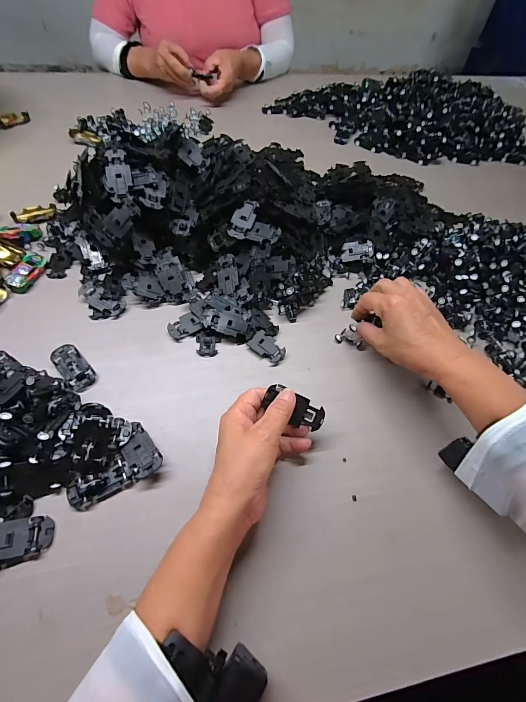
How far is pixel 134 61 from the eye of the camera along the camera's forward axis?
783 mm

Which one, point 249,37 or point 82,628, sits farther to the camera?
point 249,37

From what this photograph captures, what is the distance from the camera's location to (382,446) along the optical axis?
36.2 cm

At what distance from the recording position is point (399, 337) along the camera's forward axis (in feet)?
1.112

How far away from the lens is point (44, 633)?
269 millimetres

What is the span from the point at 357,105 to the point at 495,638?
954mm

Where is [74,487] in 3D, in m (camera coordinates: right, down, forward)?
(-0.182, 0.132, 0.318)

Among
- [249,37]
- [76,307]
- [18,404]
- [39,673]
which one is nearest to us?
[39,673]

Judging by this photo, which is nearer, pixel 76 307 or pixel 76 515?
pixel 76 515

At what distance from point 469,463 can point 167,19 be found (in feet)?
3.693

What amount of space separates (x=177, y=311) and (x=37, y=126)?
2.054 feet

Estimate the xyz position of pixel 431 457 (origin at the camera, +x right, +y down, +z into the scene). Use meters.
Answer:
(0.179, 0.113, 0.352)

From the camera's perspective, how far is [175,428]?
366 mm

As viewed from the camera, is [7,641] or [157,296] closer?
[7,641]

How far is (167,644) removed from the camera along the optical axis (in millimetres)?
218

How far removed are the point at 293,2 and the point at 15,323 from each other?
2.648 metres

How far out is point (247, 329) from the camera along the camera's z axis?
41.7cm

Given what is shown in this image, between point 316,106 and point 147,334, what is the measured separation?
70.5 cm

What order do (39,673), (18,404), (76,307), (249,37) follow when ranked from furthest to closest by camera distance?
1. (249,37)
2. (76,307)
3. (18,404)
4. (39,673)

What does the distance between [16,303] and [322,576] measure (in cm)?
48.9

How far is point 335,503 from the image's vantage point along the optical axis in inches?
13.17

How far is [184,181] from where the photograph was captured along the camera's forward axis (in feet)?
1.544

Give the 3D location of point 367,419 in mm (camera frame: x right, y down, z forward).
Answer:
(120, 78, 377)
